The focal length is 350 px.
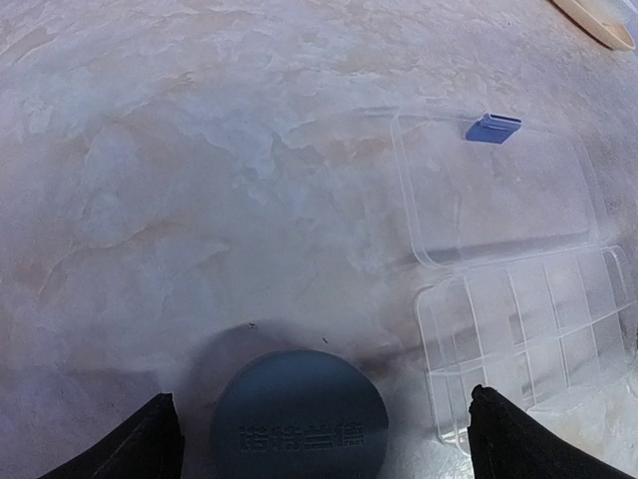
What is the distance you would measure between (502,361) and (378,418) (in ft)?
0.219

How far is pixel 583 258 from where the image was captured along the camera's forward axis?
0.155 m

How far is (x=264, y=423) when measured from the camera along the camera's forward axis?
8.5 centimetres

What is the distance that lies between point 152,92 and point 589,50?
438mm

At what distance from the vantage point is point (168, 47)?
0.497 ft

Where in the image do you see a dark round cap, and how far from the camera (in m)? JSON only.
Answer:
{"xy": [299, 414], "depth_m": 0.087}

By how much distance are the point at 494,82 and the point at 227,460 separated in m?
0.240

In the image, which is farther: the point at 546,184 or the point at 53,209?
the point at 546,184

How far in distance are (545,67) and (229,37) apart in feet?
0.798

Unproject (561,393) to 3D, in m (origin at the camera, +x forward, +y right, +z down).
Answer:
(0.124, 0.111, 0.070)

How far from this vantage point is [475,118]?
0.173 m

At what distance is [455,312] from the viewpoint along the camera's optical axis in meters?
0.129

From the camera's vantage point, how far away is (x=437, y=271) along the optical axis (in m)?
0.134

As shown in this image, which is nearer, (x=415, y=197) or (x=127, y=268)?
(x=127, y=268)

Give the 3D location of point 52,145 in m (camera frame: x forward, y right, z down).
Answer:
(0.121, -0.118, -0.042)

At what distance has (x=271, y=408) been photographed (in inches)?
3.41

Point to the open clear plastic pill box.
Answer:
(528, 339)

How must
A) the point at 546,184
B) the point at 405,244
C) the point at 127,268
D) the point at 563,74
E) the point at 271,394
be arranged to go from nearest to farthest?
the point at 271,394
the point at 127,268
the point at 405,244
the point at 546,184
the point at 563,74

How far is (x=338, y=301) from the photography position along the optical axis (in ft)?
0.400
